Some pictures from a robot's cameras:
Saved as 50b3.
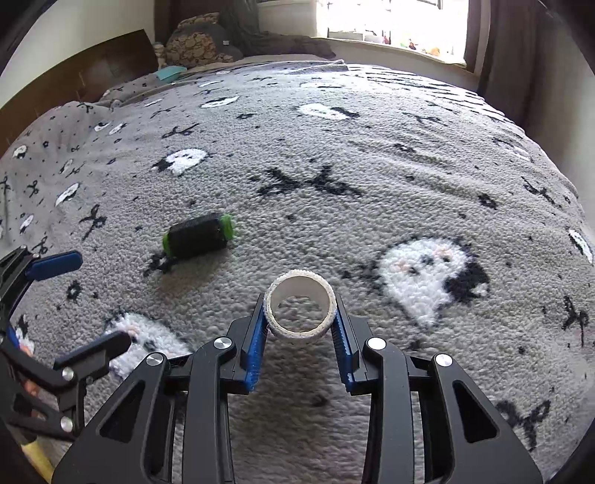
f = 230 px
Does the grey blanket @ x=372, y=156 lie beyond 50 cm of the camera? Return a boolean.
false
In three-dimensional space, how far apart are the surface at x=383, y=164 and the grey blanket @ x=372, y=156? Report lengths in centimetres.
1.9 cm
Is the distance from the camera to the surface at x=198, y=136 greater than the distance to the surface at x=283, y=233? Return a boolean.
true
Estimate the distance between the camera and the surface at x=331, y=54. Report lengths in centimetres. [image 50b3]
98.8 cm
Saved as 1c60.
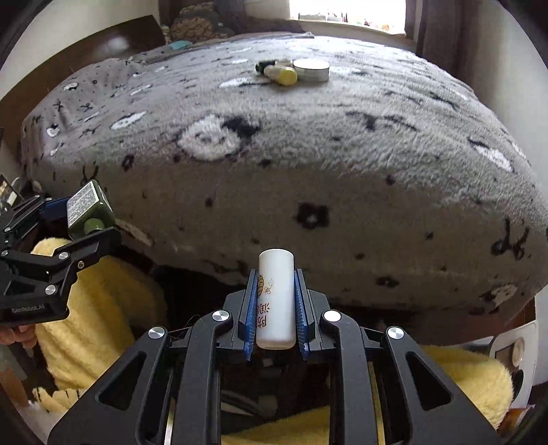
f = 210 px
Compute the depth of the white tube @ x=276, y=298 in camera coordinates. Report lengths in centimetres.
9.8 cm
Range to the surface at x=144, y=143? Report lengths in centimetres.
22.6 cm
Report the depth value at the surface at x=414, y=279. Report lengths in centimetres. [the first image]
14.0 cm
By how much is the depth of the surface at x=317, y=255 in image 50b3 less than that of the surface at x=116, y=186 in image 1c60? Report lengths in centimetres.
7.6 cm
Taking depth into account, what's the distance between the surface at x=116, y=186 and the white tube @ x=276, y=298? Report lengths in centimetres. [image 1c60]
27.6 cm
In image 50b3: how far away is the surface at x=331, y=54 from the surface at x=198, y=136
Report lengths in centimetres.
122.1 cm
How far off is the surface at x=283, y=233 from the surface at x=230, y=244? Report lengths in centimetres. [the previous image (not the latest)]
4.1 cm
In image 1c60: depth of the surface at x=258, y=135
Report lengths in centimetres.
19.0 cm
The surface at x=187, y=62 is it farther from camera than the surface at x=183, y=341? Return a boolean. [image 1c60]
true
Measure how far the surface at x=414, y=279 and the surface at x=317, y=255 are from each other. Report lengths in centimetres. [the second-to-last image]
6.9 cm
